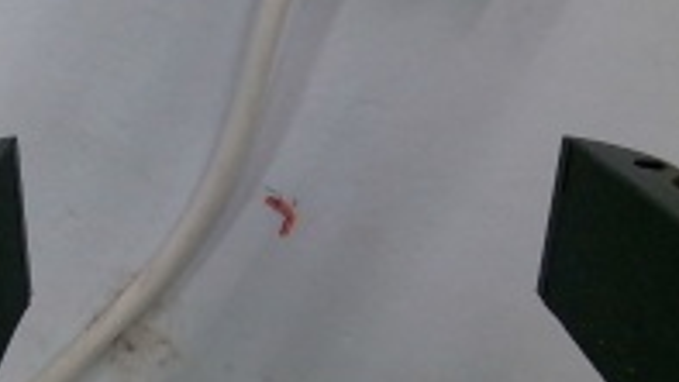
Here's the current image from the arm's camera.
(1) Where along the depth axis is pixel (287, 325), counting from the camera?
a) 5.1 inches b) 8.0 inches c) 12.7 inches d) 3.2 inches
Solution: b
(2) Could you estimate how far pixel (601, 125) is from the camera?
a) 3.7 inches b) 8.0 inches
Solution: b
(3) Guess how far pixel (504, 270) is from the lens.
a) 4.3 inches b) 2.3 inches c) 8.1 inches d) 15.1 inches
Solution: c
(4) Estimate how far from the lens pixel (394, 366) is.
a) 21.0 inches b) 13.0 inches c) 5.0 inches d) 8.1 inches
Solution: d
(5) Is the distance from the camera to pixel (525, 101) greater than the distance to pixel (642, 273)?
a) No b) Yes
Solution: b
